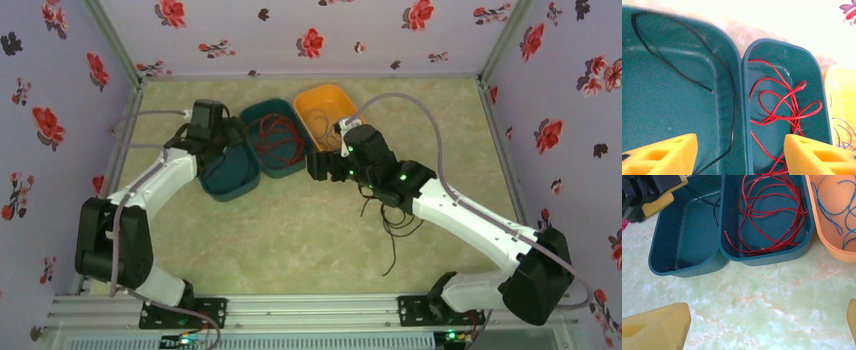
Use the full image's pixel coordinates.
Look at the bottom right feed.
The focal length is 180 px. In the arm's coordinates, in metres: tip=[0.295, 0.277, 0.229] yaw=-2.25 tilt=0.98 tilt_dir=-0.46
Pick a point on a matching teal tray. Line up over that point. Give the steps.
Matching teal tray: at (676, 265)
Going straight down, the gripper lands at: (814, 329)
Gap right in the image ≈ -0.282 m
Gap up in the image ≈ 0.139 m
Image right, in the arm's axes = (cos(yaw), sin(yaw)) = (cos(-2.25), sin(-2.25)) = (-0.628, -0.778)
Image up, in the arm's axes = (-sin(yaw), cos(yaw)) = (0.778, -0.628)
Move = gap right × image right + gap up × image up = -0.282 × (-0.628, -0.778) + 0.139 × (0.778, -0.628) = (0.285, 0.132) m
Goal = tip + move = (0.295, 0.277) + (0.285, 0.132) = (0.580, 0.409) m
Distance to move = √(0.285² + 0.132²) = 0.314 m
Lined up to begin with (within 0.02 m)? 0.314 ≥ 0.02, so no
